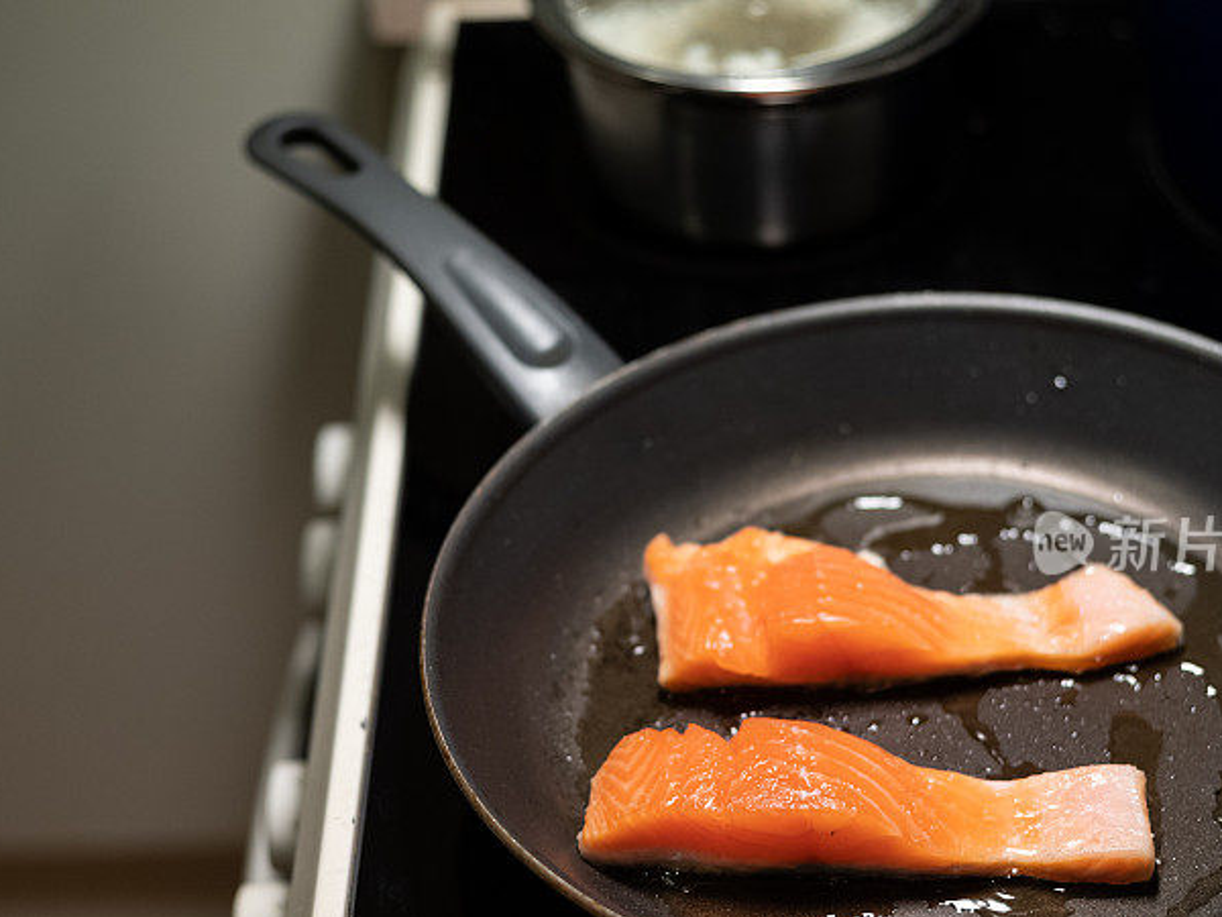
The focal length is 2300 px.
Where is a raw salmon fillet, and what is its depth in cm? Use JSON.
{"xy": [854, 812], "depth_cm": 56.9}
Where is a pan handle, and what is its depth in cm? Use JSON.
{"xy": [442, 265], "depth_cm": 69.5}
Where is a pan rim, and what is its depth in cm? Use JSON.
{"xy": [1015, 308], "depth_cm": 68.1}
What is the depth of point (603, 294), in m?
0.76
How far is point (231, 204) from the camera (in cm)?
90.6
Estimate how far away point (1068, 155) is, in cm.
81.3
